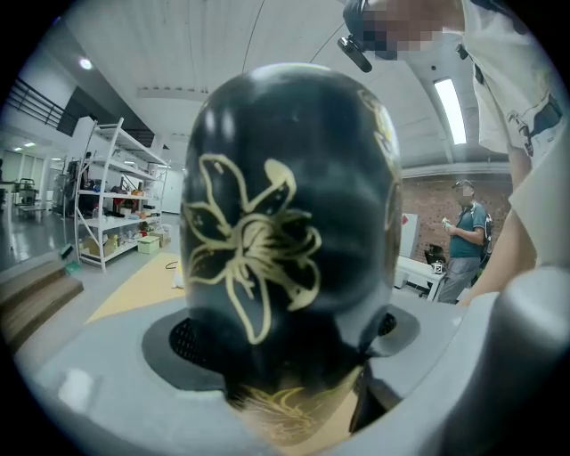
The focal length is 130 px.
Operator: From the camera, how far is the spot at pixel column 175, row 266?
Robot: about 0.503 m
